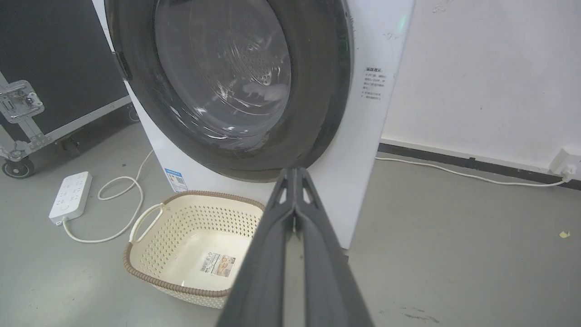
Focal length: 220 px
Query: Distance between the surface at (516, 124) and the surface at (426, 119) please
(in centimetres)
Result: Somewhere around 28.2 centimetres.
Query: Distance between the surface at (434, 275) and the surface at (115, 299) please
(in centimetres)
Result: Somewhere around 81.6 centimetres.
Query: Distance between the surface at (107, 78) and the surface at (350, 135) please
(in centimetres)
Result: Somewhere around 121.6 centimetres.
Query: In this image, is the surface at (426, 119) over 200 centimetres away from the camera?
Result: No.
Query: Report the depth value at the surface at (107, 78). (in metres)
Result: It's roughly 1.036 metres from the lens.
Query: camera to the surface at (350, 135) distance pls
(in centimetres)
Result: Its depth is about 39.4 centimetres.
